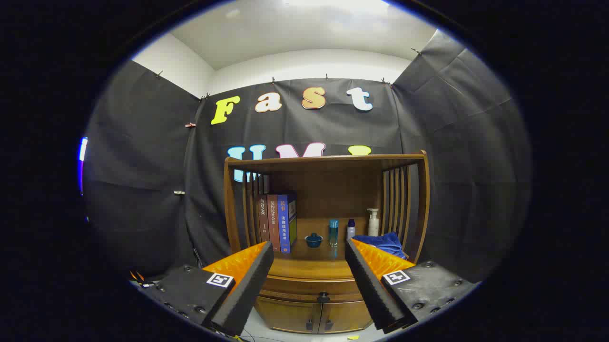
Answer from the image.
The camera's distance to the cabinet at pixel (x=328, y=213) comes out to 70.0 cm.
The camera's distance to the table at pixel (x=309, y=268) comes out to 43.0 cm.
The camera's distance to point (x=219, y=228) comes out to 119.0 cm.
